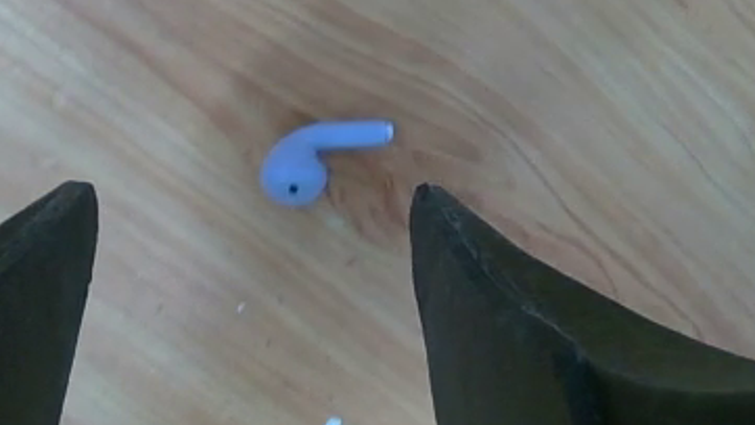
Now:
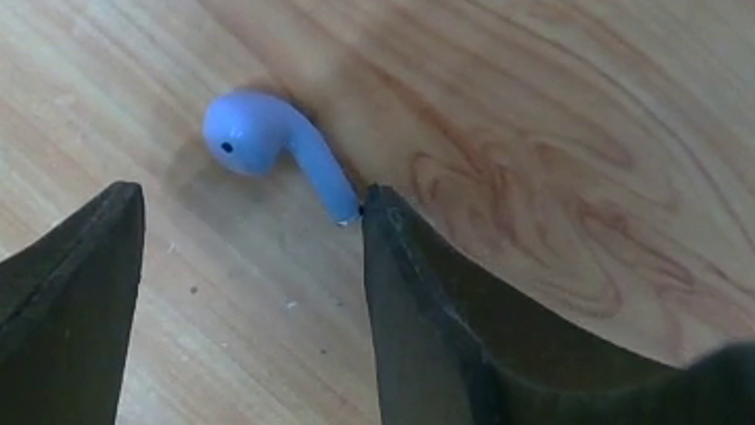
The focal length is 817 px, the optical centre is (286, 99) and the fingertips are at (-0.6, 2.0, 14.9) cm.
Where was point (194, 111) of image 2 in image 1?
[154, 157]
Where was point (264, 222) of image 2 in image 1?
[214, 240]
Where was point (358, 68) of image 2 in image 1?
[279, 110]
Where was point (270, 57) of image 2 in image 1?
[213, 110]
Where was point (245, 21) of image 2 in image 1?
[193, 85]
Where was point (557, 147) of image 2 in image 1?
[426, 152]
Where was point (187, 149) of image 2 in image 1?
[150, 189]
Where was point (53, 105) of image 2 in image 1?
[35, 168]
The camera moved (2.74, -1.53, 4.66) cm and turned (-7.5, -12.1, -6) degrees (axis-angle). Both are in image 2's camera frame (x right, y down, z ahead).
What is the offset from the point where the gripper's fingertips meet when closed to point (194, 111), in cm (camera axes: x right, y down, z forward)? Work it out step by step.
Match in image 1: (154, 157)
Lens distortion: small
With the camera's turn undone = (154, 157) rotated by (7.5, 12.1, 6) degrees = (328, 45)
Shift in x = 328 - 194 = 134 px
Pixels from centre = 328 - 286 = 42 px
Depth = (focal length · move right - pixels from centre · move ahead) / shift = (817 · 2.74 - 42 · 4.66) / 134 = (2238.58 - 195.72) / 134 = 2042.86 / 134 = 15.2 cm
Right of the camera = (x - centre x) · depth / focal length = (194 - 286) · 15.2 / 817 = -1.7 cm
Down from the camera = (y - centre y) · depth / focal length = (111 - 99) · 15.2 / 817 = 0.2 cm
From the fingertips = (right, down, depth) - fingertips = (-1.7, 0.2, 15.2) - (-0.6, 2.0, 14.9) = (-1.1, -1.8, 0.3) cm
Would the fingertips close on that exact spot? no
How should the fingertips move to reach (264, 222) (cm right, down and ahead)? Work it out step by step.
Match in image 1: (214, 240)
Lens distortion: small
With the camera's turn undone = (214, 240) rotated by (7.5, 12.1, 6) degrees = (378, 133)
Shift in x = 378 - 264 = 114 px
Pixels from centre = 378 - 286 = 92 px
Depth = (focal length · move right - pixels from centre · move ahead) / shift = (817 · 2.74 - 92 · 4.66) / 114 = (2238.58 - 428.72) / 114 = 1809.86 / 114 = 15.9 cm
Right of the camera = (x - centre x) · depth / focal length = (264 - 286) · 15.9 / 817 = -0.4 cm
Down from the camera = (y - centre y) · depth / focal length = (222 - 99) · 15.9 / 817 = 2.4 cm
From the fingertips = (right, down, depth) - fingertips = (-0.4, 2.4, 15.9) - (-0.6, 2.0, 14.9) = (0.2, 0.4, 1.0) cm
Would the fingertips close on that exact spot? maybe
